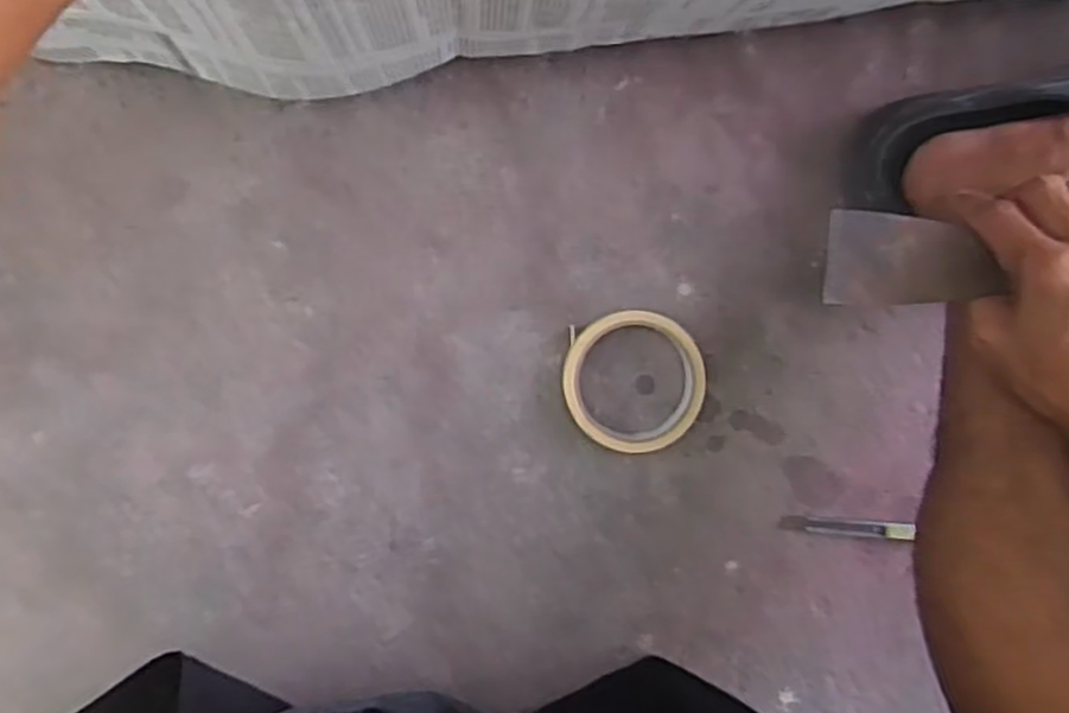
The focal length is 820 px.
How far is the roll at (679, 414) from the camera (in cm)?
55.9
